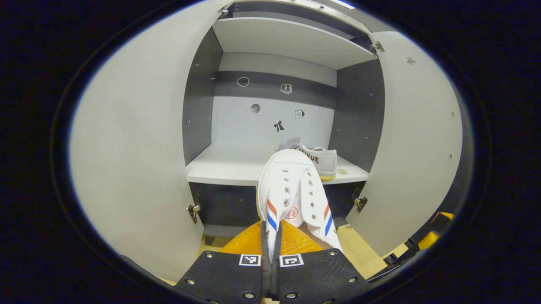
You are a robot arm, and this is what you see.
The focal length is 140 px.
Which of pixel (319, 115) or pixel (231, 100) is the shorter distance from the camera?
pixel (231, 100)
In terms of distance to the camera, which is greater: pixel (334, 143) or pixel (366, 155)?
pixel (334, 143)
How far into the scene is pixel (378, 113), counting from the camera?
around 31.3 centimeters
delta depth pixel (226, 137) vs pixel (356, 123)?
around 10.2 centimeters
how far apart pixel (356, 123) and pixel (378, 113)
around 11.3 centimeters
